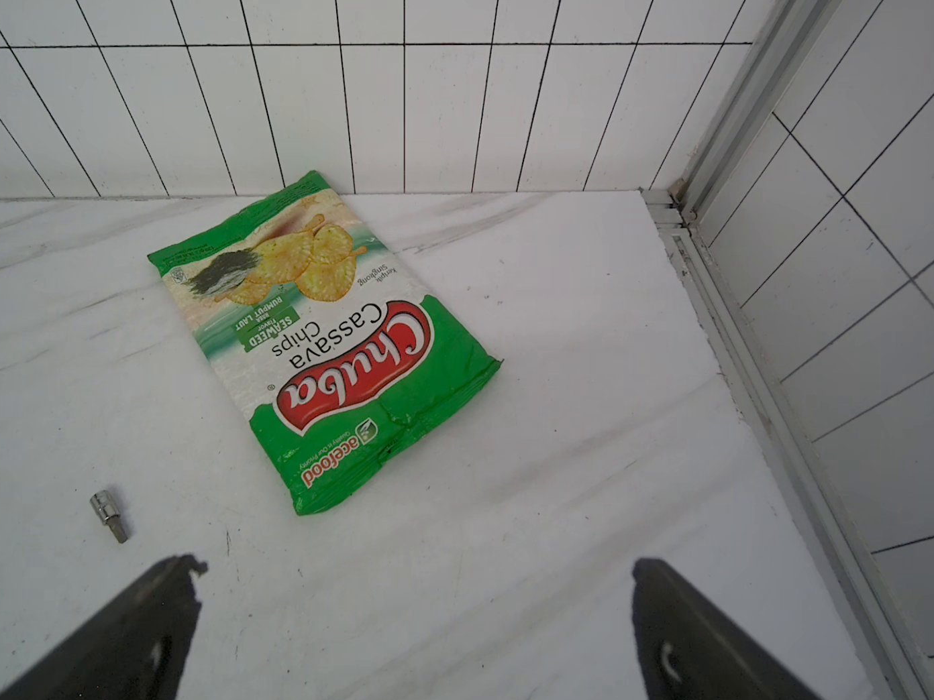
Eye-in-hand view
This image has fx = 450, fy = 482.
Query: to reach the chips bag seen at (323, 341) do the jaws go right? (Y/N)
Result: N
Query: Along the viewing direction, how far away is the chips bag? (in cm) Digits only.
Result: 36.9
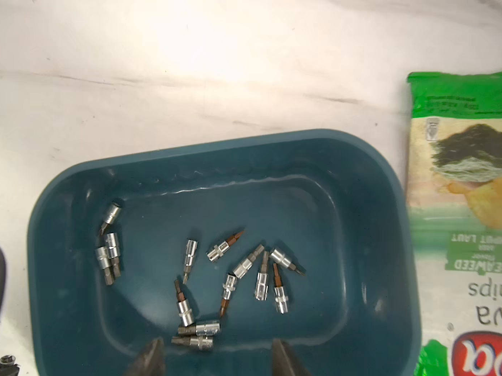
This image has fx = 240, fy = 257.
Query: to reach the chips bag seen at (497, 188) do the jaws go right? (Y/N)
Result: Y
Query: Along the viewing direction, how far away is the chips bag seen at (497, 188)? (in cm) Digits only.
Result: 18.3
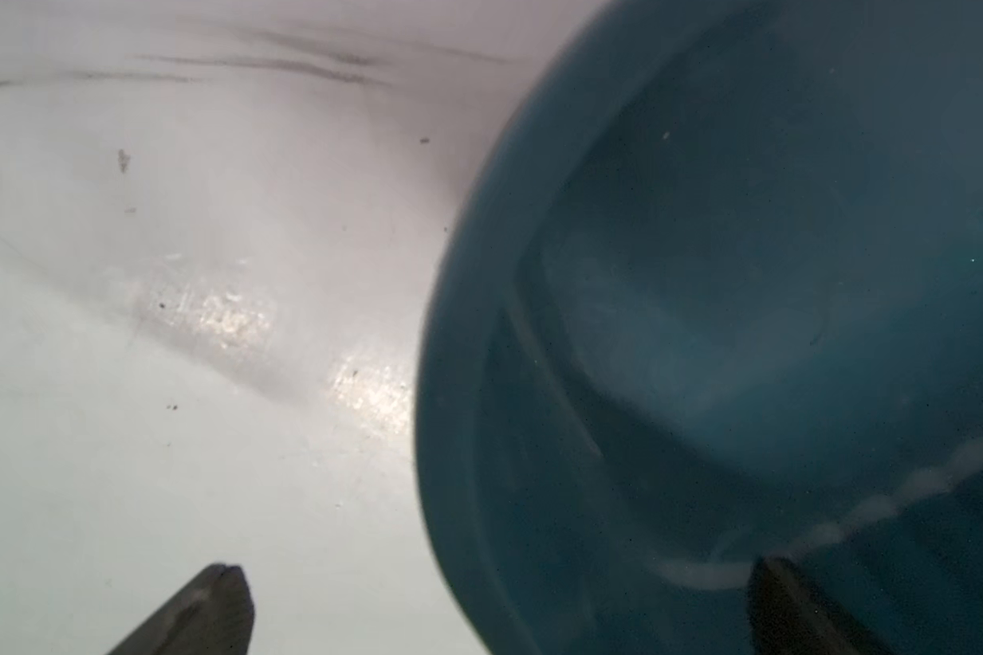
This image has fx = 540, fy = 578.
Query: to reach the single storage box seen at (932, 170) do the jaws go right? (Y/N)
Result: Y
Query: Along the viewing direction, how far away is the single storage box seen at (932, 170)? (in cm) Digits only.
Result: 12.0
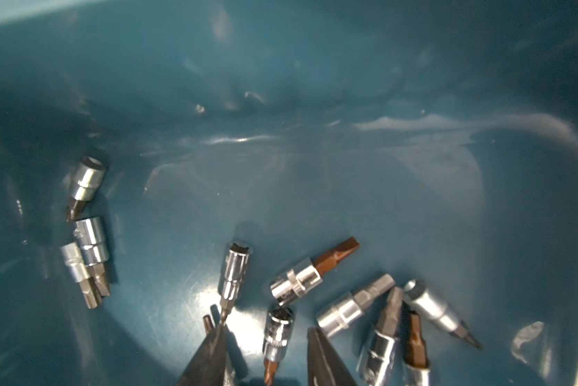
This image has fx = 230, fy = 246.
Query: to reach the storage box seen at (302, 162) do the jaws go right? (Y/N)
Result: Y
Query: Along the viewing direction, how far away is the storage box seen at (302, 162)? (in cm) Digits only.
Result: 9.6
